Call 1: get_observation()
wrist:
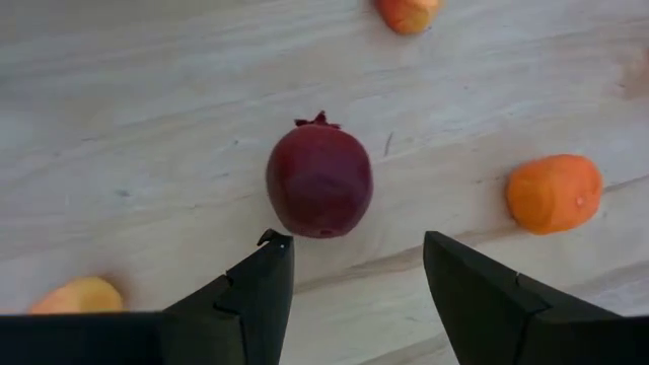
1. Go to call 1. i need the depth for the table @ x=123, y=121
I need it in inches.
6.1
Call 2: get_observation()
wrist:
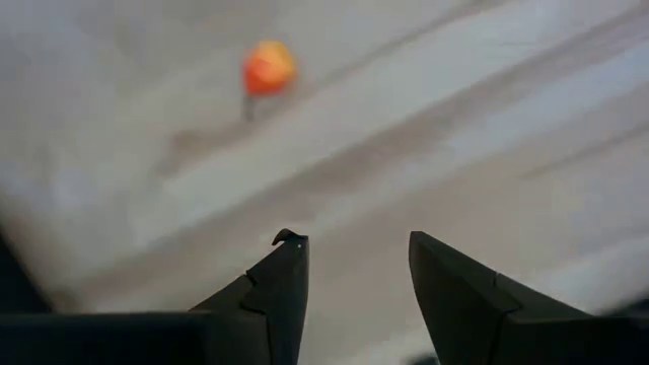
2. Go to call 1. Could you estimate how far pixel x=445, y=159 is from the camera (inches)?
7.0
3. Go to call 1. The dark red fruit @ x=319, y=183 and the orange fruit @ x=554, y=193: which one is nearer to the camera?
dark red fruit
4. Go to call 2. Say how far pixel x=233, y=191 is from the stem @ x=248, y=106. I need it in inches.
2.4
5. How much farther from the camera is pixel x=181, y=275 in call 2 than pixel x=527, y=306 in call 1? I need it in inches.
7.5
